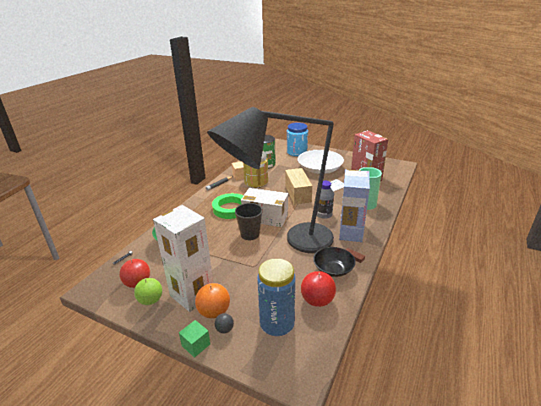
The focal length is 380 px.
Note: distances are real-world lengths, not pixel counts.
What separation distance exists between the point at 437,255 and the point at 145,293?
1547mm

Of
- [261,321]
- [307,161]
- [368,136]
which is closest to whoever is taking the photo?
[261,321]

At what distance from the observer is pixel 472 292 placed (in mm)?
1683

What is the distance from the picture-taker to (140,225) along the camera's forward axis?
85.76 inches

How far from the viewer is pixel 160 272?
943mm

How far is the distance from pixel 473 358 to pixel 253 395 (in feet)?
3.559

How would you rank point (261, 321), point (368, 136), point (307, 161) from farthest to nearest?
point (307, 161)
point (368, 136)
point (261, 321)

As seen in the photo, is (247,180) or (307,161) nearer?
(247,180)

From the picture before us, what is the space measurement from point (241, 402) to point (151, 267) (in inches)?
24.92

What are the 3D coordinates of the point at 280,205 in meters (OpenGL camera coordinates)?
(0.027, -0.008, -1.056)

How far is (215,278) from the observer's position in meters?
0.921

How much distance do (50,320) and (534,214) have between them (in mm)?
2566

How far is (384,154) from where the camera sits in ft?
4.137

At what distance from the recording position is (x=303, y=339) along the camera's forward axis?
30.12 inches

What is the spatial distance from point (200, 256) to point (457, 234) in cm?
170.3

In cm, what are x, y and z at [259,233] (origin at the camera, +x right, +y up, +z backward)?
(-3.2, -8.6, -105.2)

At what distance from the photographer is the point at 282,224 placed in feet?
3.608

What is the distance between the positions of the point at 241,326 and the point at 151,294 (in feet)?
0.685

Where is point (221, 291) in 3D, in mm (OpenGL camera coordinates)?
(-104, -186, -797)

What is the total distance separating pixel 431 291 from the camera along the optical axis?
169.2 centimetres

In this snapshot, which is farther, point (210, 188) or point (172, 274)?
point (210, 188)

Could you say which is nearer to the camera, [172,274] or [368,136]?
[172,274]

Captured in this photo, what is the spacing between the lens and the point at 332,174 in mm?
1369
